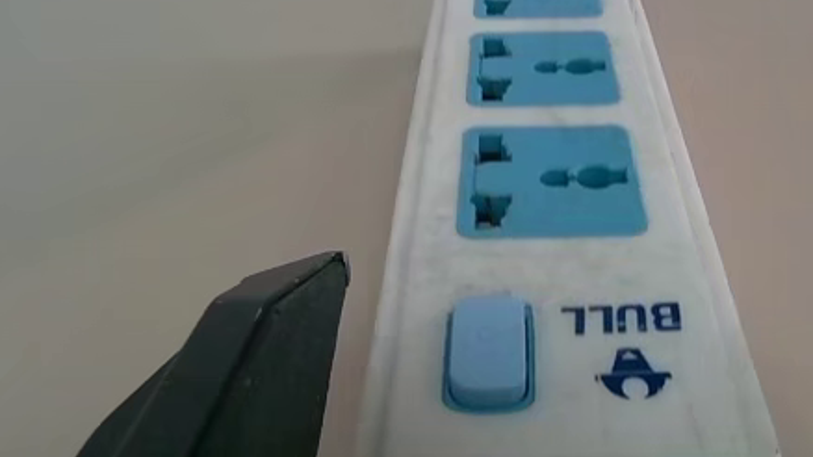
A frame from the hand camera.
For the pale blue switch seen at (489, 329), the width is 1.2 centimetres.
The power strip seen at (563, 420) sits 9.7 centimetres from the camera.
The pale blue switch seen at (489, 329) has a depth from the camera of 10.6 centimetres.
